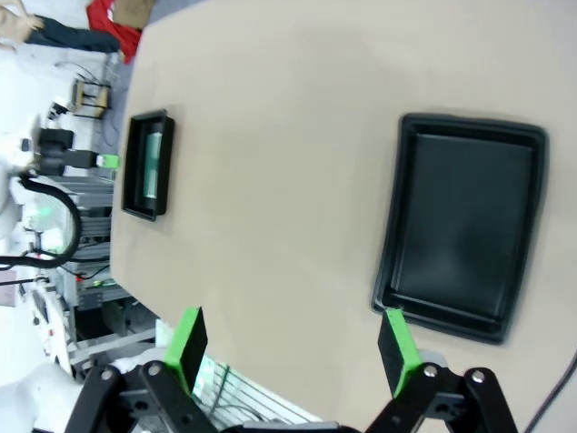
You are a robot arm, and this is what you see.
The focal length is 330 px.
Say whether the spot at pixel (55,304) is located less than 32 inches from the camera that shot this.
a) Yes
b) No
b) No
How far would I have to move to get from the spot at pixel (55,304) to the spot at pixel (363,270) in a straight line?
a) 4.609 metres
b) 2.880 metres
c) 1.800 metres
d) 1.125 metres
c) 1.800 metres
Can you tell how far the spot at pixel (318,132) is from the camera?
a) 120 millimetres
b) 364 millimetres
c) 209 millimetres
b) 364 millimetres
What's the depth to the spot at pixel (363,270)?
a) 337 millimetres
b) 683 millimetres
a) 337 millimetres
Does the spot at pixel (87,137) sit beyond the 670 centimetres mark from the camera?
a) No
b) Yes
a) No
